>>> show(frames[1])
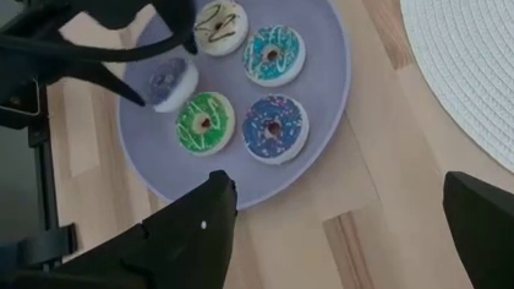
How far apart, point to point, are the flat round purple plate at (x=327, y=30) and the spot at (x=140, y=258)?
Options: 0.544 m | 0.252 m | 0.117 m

0.252 m

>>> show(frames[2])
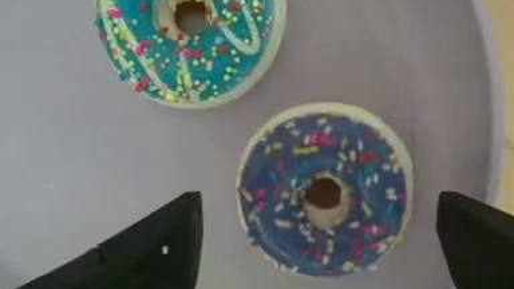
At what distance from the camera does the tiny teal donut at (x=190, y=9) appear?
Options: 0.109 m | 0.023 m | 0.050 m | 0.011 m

0.109 m

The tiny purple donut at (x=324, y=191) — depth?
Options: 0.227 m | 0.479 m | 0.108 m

0.108 m

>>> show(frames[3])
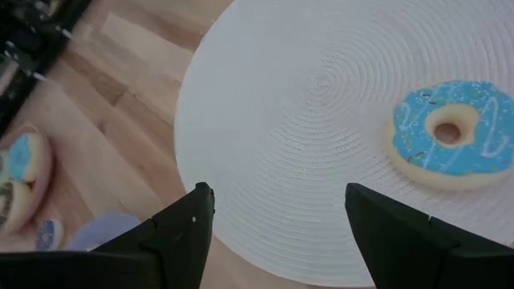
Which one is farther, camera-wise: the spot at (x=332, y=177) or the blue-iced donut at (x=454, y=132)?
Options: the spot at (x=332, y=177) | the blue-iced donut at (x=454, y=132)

the spot at (x=332, y=177)

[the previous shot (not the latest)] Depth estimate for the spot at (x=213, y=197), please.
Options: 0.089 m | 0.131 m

0.131 m

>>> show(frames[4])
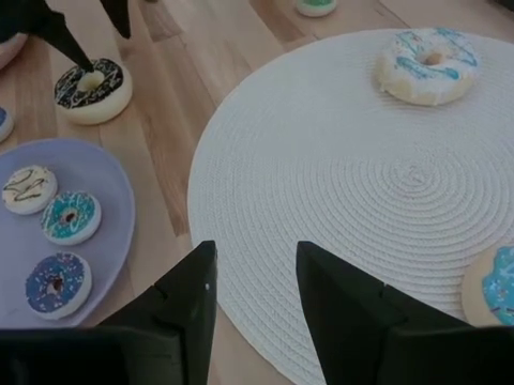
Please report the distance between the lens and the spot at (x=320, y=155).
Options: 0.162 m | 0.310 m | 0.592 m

0.310 m

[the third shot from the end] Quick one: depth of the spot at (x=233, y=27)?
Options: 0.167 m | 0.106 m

0.106 m

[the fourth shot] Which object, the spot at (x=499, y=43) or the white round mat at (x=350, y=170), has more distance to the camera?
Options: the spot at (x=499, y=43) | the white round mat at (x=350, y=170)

the spot at (x=499, y=43)

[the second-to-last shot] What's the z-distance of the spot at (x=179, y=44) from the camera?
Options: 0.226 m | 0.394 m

0.394 m

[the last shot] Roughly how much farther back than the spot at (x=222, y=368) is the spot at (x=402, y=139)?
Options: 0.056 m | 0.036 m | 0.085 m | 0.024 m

0.085 m

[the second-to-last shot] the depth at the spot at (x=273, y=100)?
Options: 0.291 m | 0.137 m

0.291 m

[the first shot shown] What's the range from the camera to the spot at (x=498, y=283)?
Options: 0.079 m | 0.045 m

0.079 m

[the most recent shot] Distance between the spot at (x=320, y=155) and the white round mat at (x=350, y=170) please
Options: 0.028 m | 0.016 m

0.028 m

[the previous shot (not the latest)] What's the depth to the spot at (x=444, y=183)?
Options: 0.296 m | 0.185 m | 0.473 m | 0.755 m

0.185 m

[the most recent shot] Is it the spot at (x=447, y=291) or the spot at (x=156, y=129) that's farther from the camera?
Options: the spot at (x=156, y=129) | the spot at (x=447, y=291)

the spot at (x=156, y=129)

